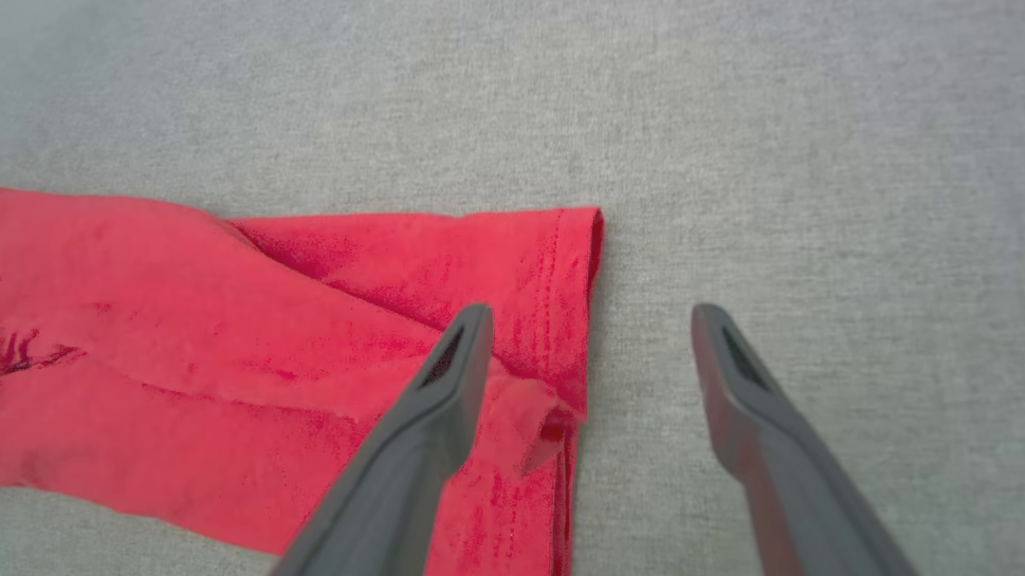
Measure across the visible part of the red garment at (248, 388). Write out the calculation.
Physical size ~ 12.2 cm
Opposite edges: (243, 546), (255, 220)
Size in pixels = sqrt((255 - 243)**2 + (546 - 220)**2) = 326 px
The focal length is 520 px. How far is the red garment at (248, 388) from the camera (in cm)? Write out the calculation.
Depth = focal length * physical size / size in pixels = 520 * 12.2 / 326 = 19.5 cm
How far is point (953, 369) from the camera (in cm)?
14.8
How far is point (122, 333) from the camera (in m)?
0.203
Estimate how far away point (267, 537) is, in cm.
17.4
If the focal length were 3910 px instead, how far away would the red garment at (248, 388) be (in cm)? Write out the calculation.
Depth = focal length * physical size / size in pixels = 3910 * 12.2 / 326 = 146.3 cm
